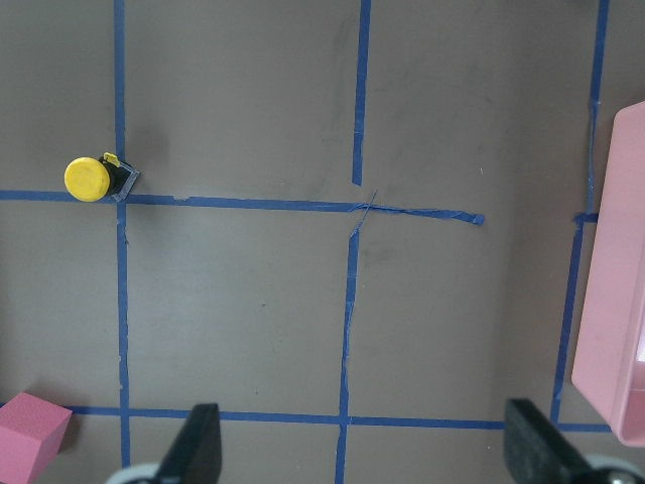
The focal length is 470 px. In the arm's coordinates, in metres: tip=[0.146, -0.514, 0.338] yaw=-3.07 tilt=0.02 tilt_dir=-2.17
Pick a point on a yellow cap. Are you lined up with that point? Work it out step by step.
Yellow cap: pixel (86, 173)
Where the gripper would land: (334, 271)
Offset right in the image ≈ -0.213 m
Offset up in the image ≈ 0.103 m
Image right, in the arm's axes = (cos(yaw), sin(yaw)) = (cos(-3.07), sin(-3.07)) = (-0.997, -0.072)
Image up, in the arm's axes = (-sin(yaw), cos(yaw)) = (0.072, -0.997)
Move = offset right × image right + offset up × image up = -0.213 × (-0.997, -0.072) + 0.103 × (0.072, -0.997) = (0.220, -0.087) m
New position = tip + move = (0.146, -0.514) + (0.220, -0.087) = (0.366, -0.601) m
Length of the move = √(0.220² + (-0.087)²) = 0.237 m
Lined up (within 0.02 m)? 0.237 ≥ 0.02, so no
